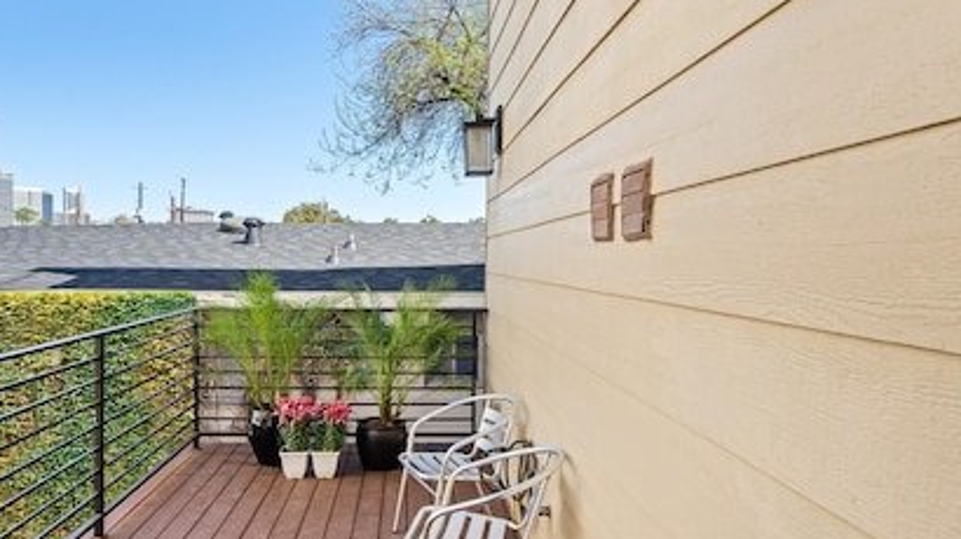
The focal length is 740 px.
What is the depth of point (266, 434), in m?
4.555
